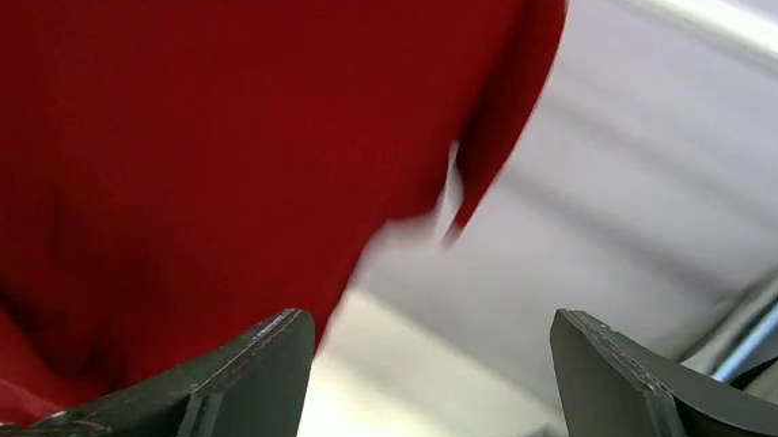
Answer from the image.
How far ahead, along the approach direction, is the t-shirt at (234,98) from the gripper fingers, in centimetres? About 17.4 centimetres
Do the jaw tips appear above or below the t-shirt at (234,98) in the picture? Below
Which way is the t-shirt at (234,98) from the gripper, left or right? Left
